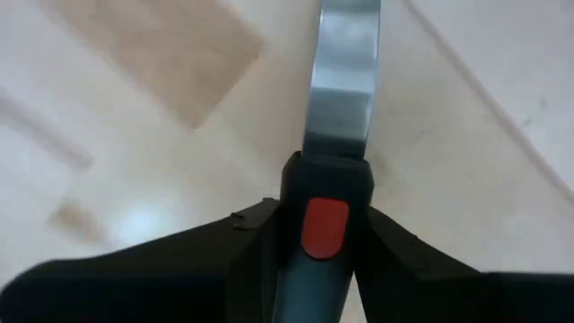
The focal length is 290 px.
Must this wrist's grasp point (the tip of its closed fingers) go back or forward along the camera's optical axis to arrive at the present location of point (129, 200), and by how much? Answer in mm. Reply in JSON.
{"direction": "forward", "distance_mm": 27}

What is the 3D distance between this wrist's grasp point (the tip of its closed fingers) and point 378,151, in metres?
0.035

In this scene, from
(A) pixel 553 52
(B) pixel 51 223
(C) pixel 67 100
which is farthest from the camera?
(B) pixel 51 223

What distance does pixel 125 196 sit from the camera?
13.6cm

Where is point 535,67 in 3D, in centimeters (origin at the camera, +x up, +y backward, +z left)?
(3.3, -10.1, -8.6)

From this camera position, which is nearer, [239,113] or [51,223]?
[239,113]

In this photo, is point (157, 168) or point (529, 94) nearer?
point (529, 94)

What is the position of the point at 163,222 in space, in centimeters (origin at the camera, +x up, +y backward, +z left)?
(-2.9, -13.9, 6.0)

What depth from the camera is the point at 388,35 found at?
10.1 centimetres

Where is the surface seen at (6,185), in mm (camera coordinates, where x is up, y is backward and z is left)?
(-11, -139, 135)

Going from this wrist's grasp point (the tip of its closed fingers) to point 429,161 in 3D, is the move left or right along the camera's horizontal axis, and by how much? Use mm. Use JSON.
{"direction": "right", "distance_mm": 46}

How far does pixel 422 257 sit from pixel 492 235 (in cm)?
8.7

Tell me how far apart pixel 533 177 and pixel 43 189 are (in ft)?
0.711

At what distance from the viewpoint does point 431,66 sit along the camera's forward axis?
0.103 meters

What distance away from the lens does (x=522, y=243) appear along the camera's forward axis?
0.127 m

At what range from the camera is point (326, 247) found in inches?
3.24

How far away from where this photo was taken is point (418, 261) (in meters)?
0.063

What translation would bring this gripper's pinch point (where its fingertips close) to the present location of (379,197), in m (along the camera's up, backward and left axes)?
(0.003, -0.016, -0.029)

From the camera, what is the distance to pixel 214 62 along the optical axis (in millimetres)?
109

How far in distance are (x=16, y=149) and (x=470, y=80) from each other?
0.629ft

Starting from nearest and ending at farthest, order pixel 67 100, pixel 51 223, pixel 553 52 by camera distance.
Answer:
pixel 553 52 → pixel 67 100 → pixel 51 223

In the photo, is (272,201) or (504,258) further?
(504,258)

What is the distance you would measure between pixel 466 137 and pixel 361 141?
0.169 ft

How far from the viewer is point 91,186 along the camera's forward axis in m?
0.135

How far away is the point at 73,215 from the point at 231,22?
12.1cm

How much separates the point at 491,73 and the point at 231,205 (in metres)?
0.114

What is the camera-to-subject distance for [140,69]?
0.113 m
